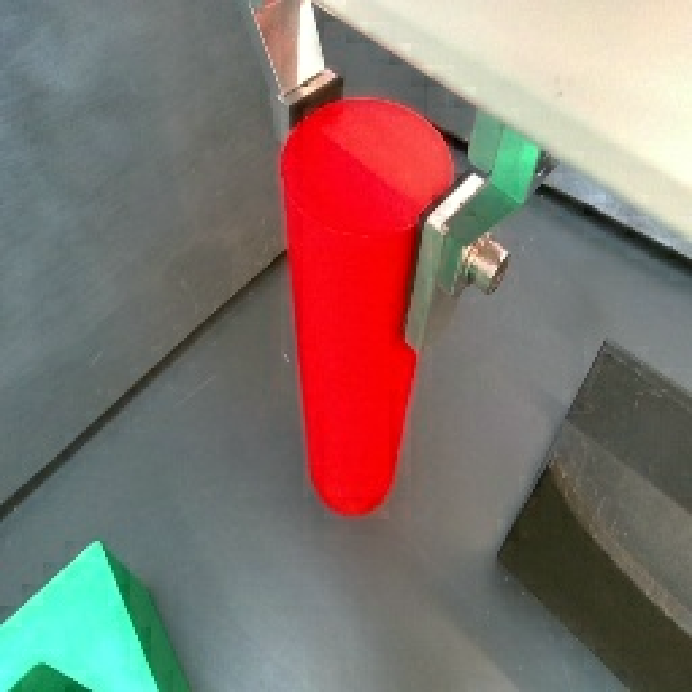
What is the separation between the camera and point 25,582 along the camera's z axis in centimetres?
21.8

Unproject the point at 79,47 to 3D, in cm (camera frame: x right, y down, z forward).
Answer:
(-15.5, -13.6, 25.2)

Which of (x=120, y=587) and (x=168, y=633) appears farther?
(x=168, y=633)

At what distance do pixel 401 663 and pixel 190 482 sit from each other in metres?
0.134

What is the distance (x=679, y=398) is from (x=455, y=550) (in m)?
0.128

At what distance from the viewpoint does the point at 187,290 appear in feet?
0.929

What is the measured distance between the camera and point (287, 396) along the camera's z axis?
26.7cm

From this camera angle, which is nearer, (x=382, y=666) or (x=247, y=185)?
(x=382, y=666)

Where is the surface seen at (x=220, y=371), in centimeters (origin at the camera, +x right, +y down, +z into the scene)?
(-7.7, 1.1, 27.8)

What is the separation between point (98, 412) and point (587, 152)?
0.269 metres

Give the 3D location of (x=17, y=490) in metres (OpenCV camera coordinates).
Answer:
(-0.179, 0.059, 0.234)

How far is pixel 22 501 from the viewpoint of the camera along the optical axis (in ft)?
0.785

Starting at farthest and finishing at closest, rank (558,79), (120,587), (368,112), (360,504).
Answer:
(360,504) > (120,587) > (368,112) > (558,79)

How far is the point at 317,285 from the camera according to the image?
0.122 m

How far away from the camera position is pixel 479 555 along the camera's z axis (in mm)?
215

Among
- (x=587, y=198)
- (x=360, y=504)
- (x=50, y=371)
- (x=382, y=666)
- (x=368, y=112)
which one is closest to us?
(x=368, y=112)

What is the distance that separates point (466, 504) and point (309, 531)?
0.280ft

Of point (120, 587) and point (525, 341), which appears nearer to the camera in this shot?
point (120, 587)

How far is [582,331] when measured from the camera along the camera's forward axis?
0.282m

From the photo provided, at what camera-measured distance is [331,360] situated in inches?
5.49

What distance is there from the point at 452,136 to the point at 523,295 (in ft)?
0.507

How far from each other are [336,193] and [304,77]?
39 mm

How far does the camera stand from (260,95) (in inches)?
12.28
